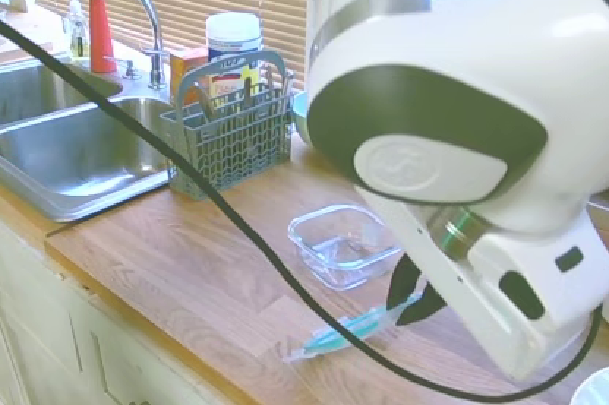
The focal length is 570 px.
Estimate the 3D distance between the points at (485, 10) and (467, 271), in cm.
20.0
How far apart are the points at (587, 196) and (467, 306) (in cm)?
13.5
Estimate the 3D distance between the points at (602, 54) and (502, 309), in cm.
19.7
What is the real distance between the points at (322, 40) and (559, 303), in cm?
19.9
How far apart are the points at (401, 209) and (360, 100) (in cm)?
19.3
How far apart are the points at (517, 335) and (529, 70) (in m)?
0.200
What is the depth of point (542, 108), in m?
0.250
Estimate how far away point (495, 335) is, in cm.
38.8
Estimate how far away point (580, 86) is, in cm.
24.0
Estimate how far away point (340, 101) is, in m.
0.256
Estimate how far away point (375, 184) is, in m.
0.281
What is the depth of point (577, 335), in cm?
35.0
